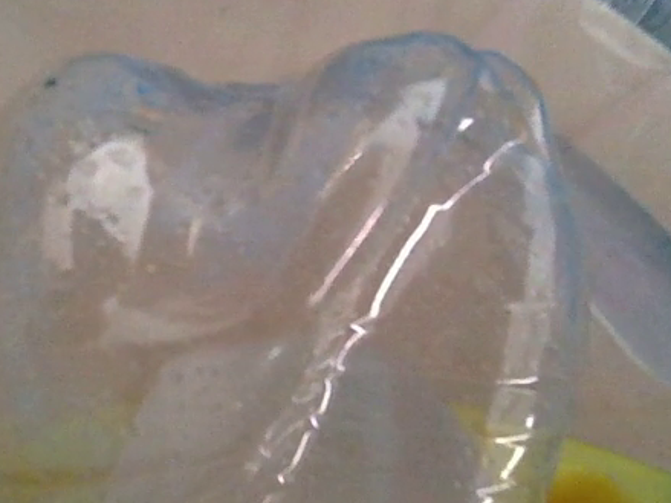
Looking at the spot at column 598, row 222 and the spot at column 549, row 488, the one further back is the spot at column 598, row 222.
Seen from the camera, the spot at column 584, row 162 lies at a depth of 13.4 cm.
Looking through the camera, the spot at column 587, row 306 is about 15.3 cm away.
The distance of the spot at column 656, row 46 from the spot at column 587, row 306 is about 6.5 cm.
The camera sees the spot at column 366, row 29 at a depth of 12.4 cm.
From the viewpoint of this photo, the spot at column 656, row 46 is 11.5 cm away.
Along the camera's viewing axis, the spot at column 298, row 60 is 13.3 cm out.
